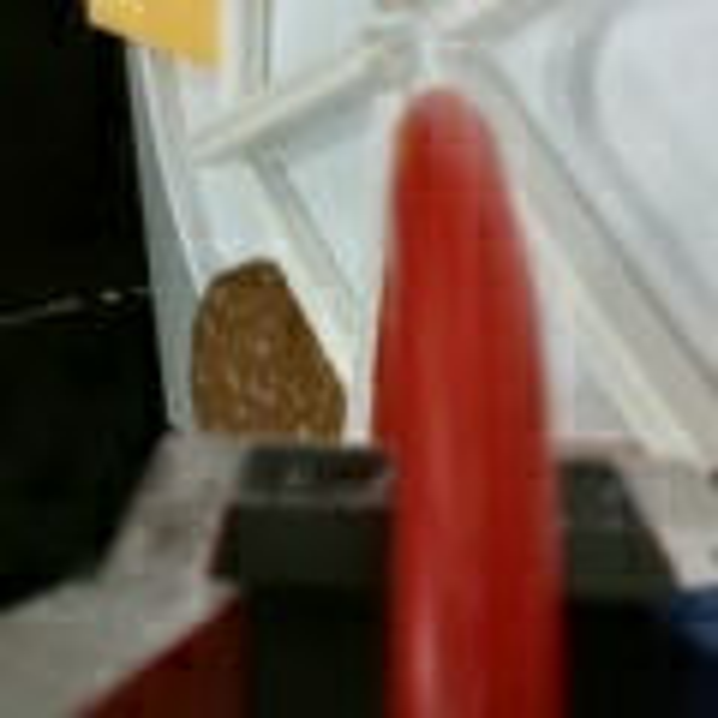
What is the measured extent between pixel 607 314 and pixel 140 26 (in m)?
0.177

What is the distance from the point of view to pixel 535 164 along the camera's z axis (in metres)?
0.144

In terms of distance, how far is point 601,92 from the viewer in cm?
14.6

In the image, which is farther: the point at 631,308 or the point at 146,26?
the point at 146,26

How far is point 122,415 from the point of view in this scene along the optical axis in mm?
529

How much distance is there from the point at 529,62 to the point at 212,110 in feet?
0.420

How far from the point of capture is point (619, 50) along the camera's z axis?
0.143 metres

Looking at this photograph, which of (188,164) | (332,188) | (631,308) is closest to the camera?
(631,308)

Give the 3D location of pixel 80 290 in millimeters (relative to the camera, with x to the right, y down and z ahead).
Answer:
(-173, -55, 513)

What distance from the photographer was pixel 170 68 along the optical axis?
0.263 m

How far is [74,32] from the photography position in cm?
43.5

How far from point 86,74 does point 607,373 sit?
38.7 centimetres

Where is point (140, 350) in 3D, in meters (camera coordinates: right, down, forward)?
(-0.145, -0.022, 0.530)

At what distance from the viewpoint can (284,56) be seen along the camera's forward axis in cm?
22.0

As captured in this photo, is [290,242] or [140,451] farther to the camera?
[140,451]

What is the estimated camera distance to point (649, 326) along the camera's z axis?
13.4cm

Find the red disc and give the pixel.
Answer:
(457, 391)

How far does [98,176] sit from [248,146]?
0.951ft
